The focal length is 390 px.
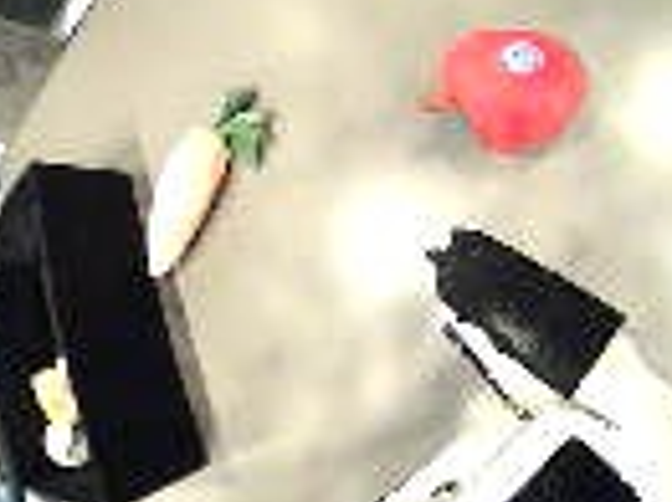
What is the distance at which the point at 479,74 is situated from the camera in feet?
0.67

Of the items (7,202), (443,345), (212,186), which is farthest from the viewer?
(7,202)

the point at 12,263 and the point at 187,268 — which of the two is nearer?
the point at 187,268

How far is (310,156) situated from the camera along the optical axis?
339 millimetres

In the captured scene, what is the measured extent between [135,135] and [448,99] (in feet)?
1.41

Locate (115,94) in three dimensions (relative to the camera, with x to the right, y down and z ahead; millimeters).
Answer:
(-331, -242, 506)

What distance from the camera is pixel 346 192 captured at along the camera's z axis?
0.32 metres

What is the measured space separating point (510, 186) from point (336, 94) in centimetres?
16.6

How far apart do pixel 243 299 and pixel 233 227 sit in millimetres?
74

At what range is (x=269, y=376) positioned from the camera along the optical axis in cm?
36.0

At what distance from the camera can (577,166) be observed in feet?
0.78

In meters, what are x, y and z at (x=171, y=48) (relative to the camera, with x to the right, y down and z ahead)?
(-0.208, -0.267, 0.440)

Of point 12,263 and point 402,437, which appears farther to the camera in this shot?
point 12,263

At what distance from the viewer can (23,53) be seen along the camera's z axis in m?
1.23

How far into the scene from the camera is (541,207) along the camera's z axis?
0.25 m

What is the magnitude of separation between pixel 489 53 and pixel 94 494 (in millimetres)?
558

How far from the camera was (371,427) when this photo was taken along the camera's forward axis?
30.8 cm

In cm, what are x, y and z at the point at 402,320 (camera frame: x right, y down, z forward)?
(5.2, 5.3, 29.8)

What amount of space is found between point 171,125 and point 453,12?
33.8 cm

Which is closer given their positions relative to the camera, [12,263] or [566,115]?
[566,115]

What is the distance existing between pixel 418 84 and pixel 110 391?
402 millimetres

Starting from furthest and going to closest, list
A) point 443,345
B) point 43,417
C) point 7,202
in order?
point 43,417 → point 7,202 → point 443,345

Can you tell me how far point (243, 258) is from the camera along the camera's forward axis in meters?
0.38
